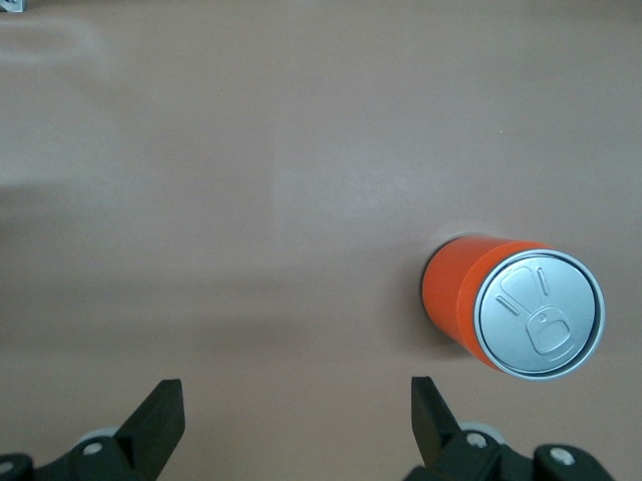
[INFO] depth reading for the orange can at x=507, y=306: 47.3cm.
[INFO] the point at x=513, y=268-to-point at x=24, y=264 depth gap: 18.4cm.
[INFO] the point at x=120, y=203 observed depth: 65.2cm.
[INFO] the point at x=400, y=70 depth estimate: 64.8cm.
[INFO] viewer distance to the point at x=210, y=23: 63.6cm.
[INFO] sensor-to-point at x=567, y=387 distance: 69.1cm.
